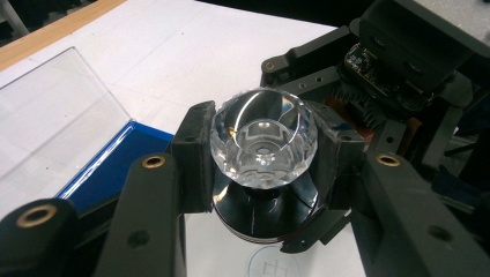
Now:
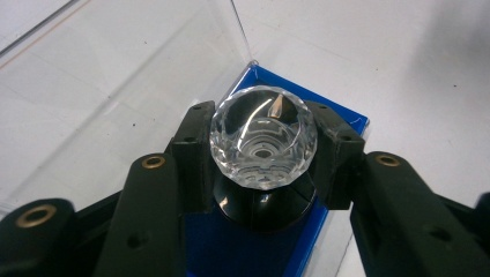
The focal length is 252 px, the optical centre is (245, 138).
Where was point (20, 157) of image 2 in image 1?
out of view
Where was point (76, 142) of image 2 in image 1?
[0, 184]
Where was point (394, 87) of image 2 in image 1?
hidden
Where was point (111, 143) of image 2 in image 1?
[27, 182]
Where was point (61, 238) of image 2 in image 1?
on the gripper
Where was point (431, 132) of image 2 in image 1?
hidden
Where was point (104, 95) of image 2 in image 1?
[28, 151]
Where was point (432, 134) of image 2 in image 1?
hidden
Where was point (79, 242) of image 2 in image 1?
on the gripper
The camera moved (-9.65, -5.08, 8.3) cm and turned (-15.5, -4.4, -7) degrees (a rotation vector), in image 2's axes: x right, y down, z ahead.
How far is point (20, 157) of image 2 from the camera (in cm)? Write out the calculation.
Same point in image 1: out of view, so can't triangulate
Depth ~ 15.4 cm
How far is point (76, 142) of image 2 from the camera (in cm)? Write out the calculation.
Same point in image 1: (0, 184)
Lens distortion: small
Without the rotation = (0, 184) rotated by (15.5, 4.4, 7) degrees = (35, 87)
Parallax in y = 87 - 142 = -55 px
Pixels from centre = 87 - 138 = -51 px
Depth = (focal length * move down - pixels from centre * move ahead) / parallax = (252 * (-5.08) - (-51) * 8.3) / (-55) = (-1280.16 - (-423.3)) / (-55) = -856.86 / (-55) = 15.6 cm
